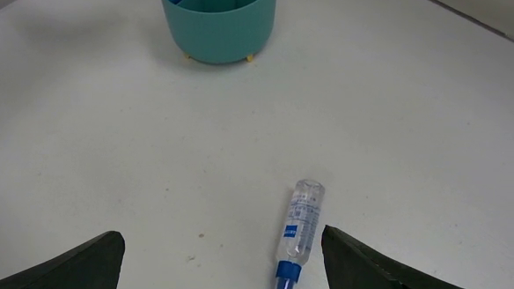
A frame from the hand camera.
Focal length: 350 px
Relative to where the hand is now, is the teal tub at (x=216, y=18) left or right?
left
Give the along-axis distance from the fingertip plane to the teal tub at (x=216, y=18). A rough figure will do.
0.33 metres
